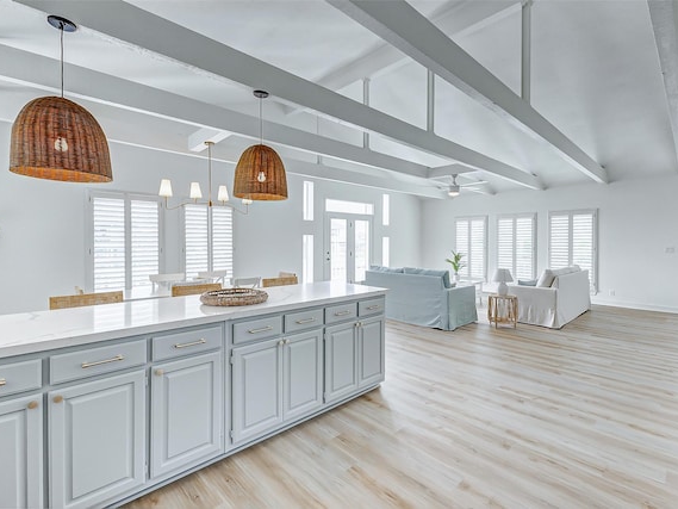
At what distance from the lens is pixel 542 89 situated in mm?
4868

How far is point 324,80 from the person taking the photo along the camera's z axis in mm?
4973

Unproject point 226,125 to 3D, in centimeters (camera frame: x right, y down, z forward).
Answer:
(-121, -140, 382)

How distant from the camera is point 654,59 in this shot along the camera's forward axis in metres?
3.95

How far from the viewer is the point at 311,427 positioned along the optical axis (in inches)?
103

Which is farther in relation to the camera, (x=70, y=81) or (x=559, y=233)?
(x=559, y=233)

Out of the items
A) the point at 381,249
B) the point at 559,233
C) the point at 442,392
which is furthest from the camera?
the point at 381,249

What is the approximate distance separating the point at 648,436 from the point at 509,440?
3.27ft

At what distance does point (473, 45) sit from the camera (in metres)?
4.33

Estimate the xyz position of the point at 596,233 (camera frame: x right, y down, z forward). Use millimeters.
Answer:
(5697, -474, 7543)

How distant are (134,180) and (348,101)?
3998mm

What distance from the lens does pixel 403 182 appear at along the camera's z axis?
8.43 metres

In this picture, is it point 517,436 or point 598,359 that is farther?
point 598,359

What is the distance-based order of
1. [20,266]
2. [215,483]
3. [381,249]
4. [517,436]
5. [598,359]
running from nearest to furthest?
1. [215,483]
2. [517,436]
3. [598,359]
4. [20,266]
5. [381,249]

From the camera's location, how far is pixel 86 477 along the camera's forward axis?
5.58 feet

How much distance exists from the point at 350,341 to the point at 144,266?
434 cm

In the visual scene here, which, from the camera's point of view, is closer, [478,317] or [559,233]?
[478,317]

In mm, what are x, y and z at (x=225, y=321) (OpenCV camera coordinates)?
(-700, 414, 2184)

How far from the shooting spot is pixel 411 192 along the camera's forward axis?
8652 millimetres

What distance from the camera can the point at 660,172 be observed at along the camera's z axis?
21.8 ft

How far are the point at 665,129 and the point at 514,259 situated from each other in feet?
13.5

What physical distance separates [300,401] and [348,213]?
263 inches

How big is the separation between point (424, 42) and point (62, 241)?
18.0 feet
